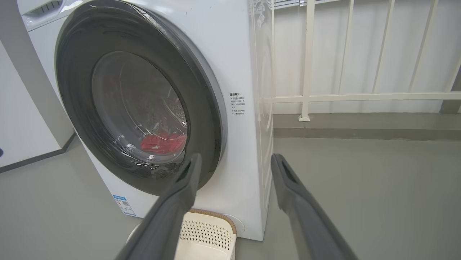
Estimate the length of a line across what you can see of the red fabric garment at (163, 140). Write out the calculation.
Actual size ≈ 6.5 cm
Edge pixels: (163, 133), (163, 154)
Size in pixels = 154 - 133 = 21 px
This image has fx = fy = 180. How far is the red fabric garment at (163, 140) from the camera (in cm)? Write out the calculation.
Distance = focal length × actual size / size in pixels = 180 × 6.5 / 21 = 55.7 cm
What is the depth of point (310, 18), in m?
0.88
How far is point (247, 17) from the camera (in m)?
0.29
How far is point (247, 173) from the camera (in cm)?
43.5
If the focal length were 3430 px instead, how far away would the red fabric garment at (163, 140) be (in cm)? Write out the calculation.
Distance = focal length × actual size / size in pixels = 3430 × 6.5 / 21 = 1061.7 cm
